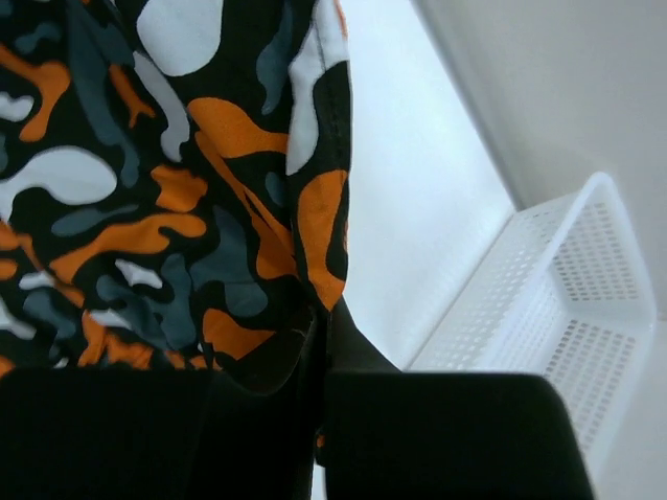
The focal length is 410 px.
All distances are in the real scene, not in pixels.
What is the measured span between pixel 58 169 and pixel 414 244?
319mm

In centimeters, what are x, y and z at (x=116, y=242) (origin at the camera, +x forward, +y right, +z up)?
(20.5, -10.8, 0.4)

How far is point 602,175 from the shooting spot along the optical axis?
0.43 metres

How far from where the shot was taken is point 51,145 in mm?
199

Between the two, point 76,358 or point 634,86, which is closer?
point 76,358

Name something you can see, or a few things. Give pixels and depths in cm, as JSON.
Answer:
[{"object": "shorts", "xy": [209, 208], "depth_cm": 20.0}, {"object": "basket", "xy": [569, 302], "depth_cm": 58.2}]

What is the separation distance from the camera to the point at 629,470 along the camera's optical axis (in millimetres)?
454

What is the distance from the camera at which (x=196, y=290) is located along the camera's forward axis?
205 mm

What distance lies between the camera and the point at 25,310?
22.0cm

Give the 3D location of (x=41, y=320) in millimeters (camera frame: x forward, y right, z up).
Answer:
(221, -155, -38)

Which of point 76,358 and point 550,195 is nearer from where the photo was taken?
point 76,358

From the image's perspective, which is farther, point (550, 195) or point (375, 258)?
point (550, 195)

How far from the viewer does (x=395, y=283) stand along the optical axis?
0.42m

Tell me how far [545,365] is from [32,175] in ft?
1.94

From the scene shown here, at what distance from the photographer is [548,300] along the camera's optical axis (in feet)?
1.86

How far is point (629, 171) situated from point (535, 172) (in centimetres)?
9.8

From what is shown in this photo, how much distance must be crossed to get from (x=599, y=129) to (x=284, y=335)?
17.44 inches

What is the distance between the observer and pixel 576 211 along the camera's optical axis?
0.41m
